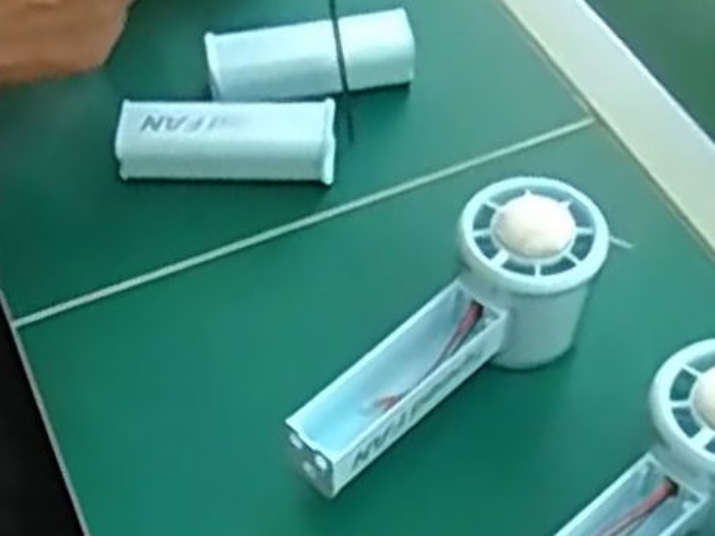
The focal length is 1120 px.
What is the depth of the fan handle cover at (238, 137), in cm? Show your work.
Endpoints: (113, 143), (336, 143)
Physical size: about 10.6 cm
Apparent size = 336 - 113 = 223 px
Depth = focal length * physical size / apparent size = 1120 * 10.6 / 223 = 53.2 cm
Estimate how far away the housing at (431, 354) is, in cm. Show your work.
Endpoints: (586, 194), (331, 499)
Physical size: about 15.5 cm
Apparent size = sqrt((586 - 331)^2 + (499 - 194)^2) = 398 px
Depth = focal length * physical size / apparent size = 1120 * 15.5 / 398 = 43.6 cm
